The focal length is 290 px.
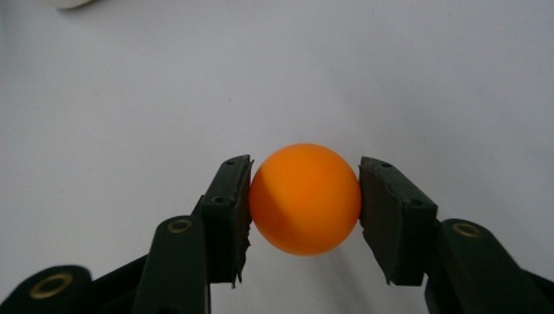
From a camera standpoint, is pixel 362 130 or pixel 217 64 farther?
pixel 217 64

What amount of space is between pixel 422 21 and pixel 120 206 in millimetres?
230

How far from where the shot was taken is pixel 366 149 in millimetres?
165

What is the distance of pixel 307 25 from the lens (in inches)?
7.96

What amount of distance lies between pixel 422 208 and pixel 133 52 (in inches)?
8.94

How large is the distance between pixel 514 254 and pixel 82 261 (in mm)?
232

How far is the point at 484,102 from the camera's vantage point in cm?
16.4

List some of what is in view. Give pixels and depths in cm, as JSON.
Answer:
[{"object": "orange ball", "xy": [305, 198], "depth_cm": 8.2}]

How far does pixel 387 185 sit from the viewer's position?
0.262 ft

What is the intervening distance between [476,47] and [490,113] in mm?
46

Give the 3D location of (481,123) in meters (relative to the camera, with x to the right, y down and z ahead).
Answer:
(0.117, -0.019, 0.160)

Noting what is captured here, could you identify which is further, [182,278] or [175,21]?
[175,21]

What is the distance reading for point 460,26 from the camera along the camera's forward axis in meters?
0.184

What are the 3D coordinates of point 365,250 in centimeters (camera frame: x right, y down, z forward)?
(4.6, 4.8, 14.7)

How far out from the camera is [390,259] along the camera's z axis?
7.6 centimetres

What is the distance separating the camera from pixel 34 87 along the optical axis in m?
0.220

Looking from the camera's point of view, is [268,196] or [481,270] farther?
[268,196]

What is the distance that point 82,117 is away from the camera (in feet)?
0.667
